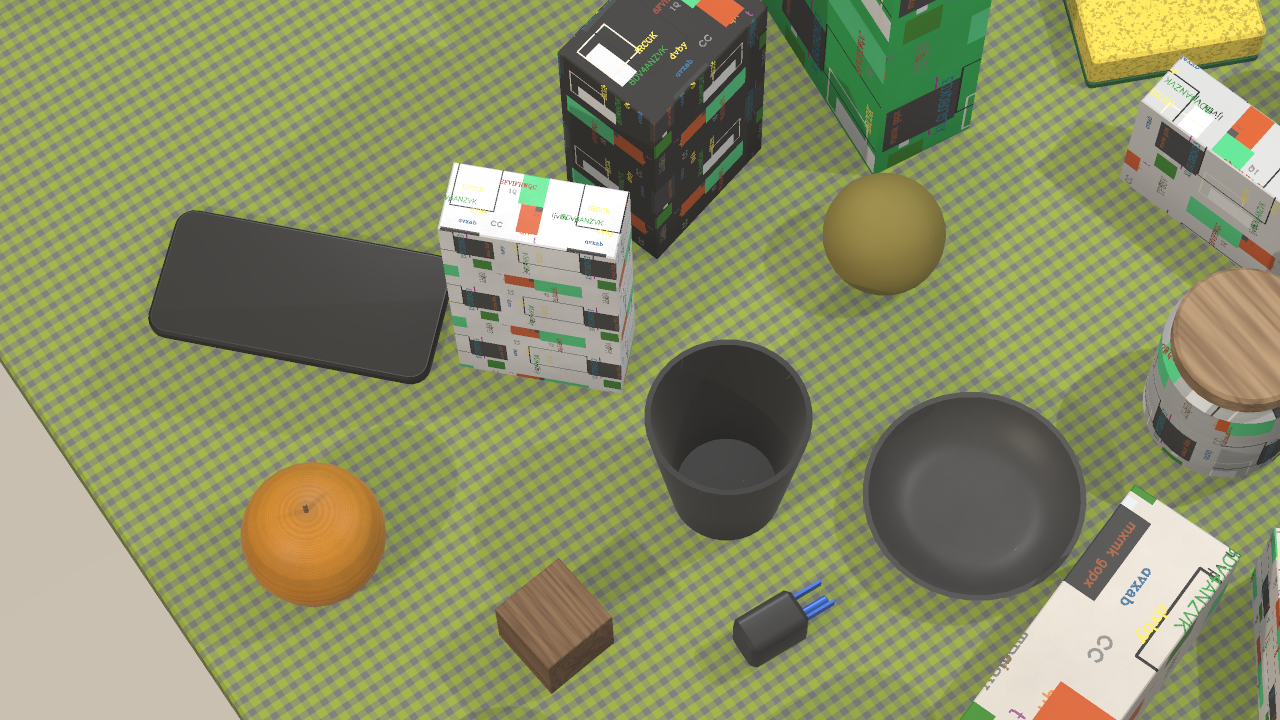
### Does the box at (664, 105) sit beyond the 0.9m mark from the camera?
Yes.

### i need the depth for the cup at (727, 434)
1.71m.

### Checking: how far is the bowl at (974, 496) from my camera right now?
1.70m.

